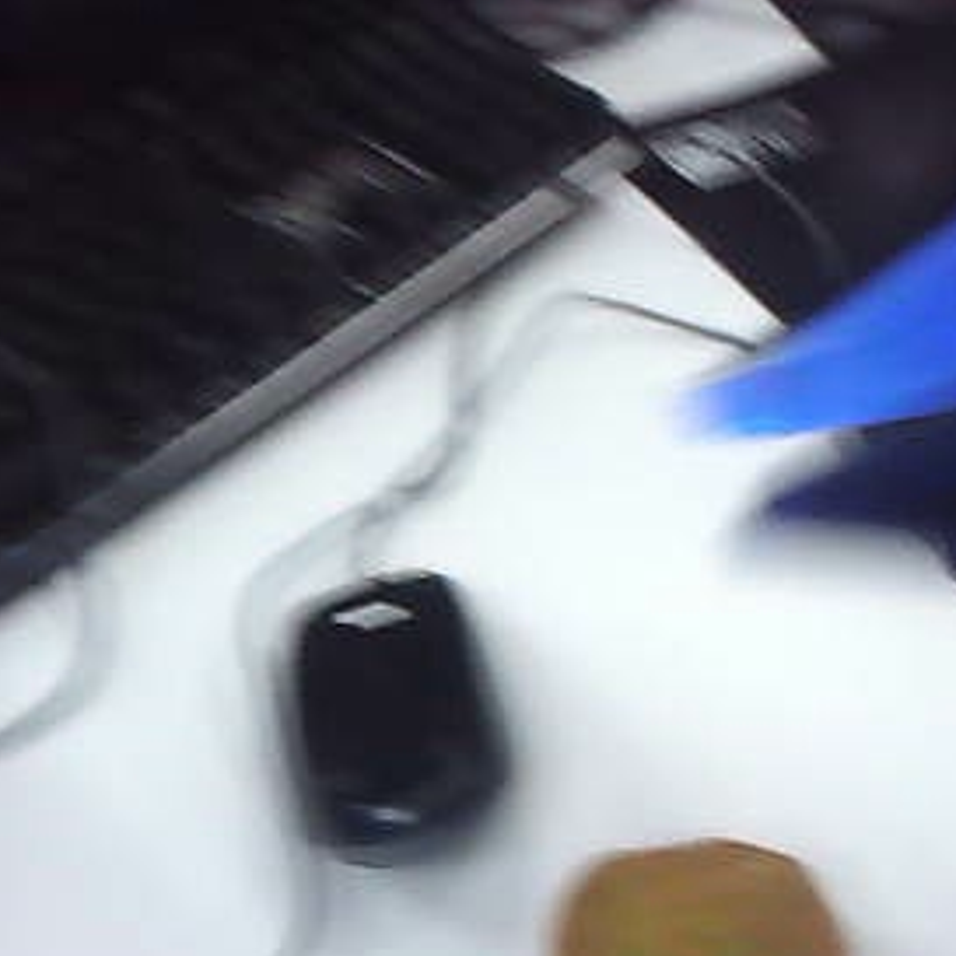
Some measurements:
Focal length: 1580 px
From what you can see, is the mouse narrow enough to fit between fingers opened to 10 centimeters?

Yes.

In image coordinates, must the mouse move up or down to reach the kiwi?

Down.

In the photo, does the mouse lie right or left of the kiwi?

Left.

